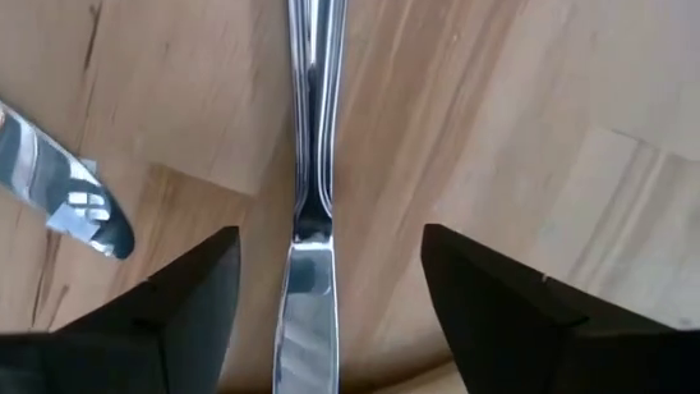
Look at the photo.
Which way in the onboard image, up or down, gets the tool pointing at the knife blade at (4,149)?
up
How far forward until the jaws are level with the knife blade at (4,149)?
0.5 inches
Would the gripper have to move left or right to meet the knife blade at (4,149)?
left
